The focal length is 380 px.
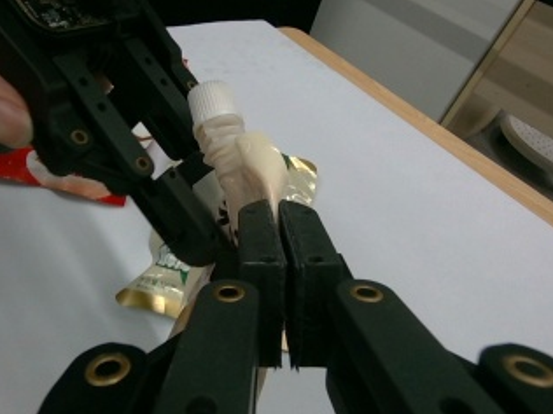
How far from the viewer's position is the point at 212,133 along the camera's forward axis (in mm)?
120

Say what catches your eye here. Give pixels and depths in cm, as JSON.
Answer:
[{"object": "gold packet", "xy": [172, 280], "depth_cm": 23.4}, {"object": "spouted pouch", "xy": [251, 168], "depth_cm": 11.5}]

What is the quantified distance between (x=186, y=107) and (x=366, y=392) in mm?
136

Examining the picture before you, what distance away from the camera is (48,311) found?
0.703ft

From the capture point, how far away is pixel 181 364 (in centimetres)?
5.3

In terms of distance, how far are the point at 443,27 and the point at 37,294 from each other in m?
1.495

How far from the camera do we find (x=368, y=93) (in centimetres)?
56.3

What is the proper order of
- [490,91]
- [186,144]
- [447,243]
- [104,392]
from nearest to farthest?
1. [104,392]
2. [186,144]
3. [447,243]
4. [490,91]

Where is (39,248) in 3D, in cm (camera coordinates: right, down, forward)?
(-15.9, 2.8, 24.0)

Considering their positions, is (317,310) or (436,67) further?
(436,67)

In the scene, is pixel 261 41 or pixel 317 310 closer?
pixel 317 310

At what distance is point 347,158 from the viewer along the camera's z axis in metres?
0.404

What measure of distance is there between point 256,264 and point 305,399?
17.8cm

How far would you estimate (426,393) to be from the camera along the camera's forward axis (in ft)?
0.164

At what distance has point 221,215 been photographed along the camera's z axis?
151 mm

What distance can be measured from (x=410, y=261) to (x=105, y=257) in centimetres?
23.8

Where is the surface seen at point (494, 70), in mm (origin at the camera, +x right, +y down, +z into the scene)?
(715, -452, 1324)

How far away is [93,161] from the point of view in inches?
4.93
